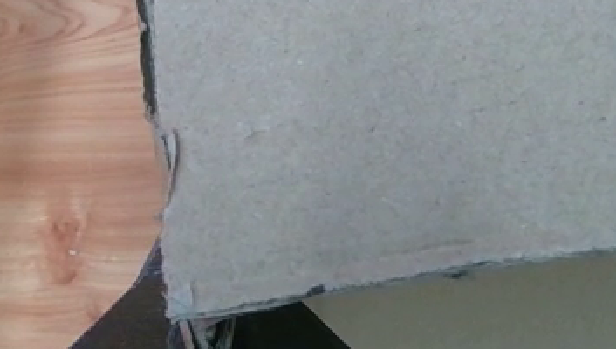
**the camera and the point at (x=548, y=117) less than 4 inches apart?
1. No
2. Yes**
2

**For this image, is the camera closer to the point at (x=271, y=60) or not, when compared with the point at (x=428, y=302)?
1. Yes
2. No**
1

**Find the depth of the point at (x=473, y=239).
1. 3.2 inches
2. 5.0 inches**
1

